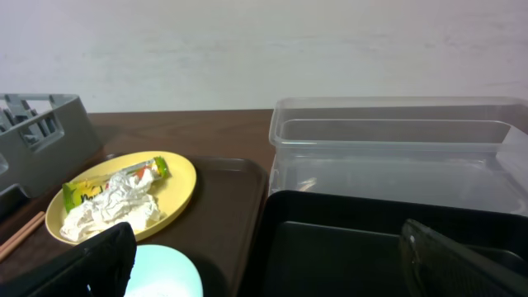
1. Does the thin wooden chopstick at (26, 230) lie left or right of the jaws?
left
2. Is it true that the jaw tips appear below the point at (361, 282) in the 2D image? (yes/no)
no
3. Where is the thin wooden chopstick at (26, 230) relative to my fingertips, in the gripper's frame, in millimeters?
left 286, down 155, forward 177
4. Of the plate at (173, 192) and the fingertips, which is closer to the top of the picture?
the plate at (173, 192)
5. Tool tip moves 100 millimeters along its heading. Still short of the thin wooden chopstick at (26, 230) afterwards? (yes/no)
yes
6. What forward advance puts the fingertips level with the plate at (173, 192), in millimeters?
239
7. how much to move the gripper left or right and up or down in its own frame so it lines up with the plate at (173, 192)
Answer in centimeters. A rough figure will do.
left 12, down 14
